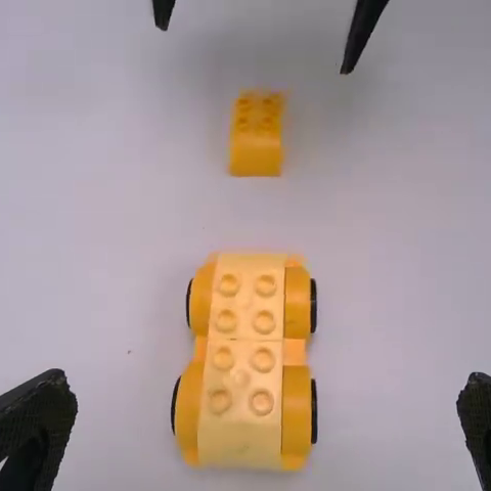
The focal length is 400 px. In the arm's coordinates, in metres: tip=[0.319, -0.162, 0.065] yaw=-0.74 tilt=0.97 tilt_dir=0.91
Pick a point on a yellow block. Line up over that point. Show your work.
Yellow block: at (239, 427)
Going straight down, the gripper lands at: (287, 422)
Error right in the image ≈ -0.018 m
Error up in the image ≈ -0.001 m
Image right, in the arm's axes = (cos(yaw), sin(yaw)) = (cos(-0.74), sin(-0.74)) = (0.738, -0.674)
Image up, in the arm's axes = (-sin(yaw), cos(yaw)) = (0.674, 0.738)
Move = error right * image right + error up * image up = -0.018 * (0.738, -0.674) + (-0.001) * (0.674, 0.738) = (-0.014, 0.011) m
Target = tip + move = (0.319, -0.162) + (-0.014, 0.011) = (0.305, -0.151) m
Distance to move = sqrt((-0.014)^2 + 0.011^2) = 0.018 m
Lined up before moving (within 0.02 m)? 0.018 < 0.02, so yes
